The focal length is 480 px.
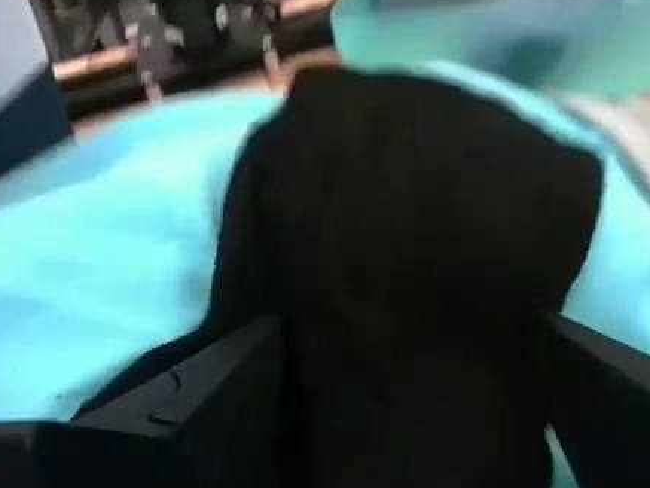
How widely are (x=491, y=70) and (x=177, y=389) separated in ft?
0.970

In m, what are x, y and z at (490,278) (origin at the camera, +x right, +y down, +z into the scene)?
(0.037, 0.008, 0.106)

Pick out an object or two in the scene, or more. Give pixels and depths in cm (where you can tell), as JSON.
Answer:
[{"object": "turquoise cloth", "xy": [67, 262]}, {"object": "black cloth", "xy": [409, 262], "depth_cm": 10.9}]

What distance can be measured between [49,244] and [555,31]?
0.939ft

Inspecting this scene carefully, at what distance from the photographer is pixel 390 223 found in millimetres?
111

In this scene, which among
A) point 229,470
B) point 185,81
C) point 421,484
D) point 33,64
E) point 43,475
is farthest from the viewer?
point 185,81

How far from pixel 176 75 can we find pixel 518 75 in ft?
0.940

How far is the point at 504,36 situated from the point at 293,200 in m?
0.235

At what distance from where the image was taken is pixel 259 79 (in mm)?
436

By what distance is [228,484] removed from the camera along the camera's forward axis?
0.075 meters

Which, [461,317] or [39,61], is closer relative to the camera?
[461,317]

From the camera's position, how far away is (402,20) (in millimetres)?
292

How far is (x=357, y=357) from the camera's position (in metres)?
0.106

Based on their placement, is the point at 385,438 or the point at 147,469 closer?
the point at 147,469

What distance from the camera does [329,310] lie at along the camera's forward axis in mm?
108

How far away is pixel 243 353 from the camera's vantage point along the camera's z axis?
0.084m

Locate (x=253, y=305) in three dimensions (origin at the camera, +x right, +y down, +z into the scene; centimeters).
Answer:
(-1.6, 1.4, 11.3)

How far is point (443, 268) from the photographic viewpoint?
0.108 meters
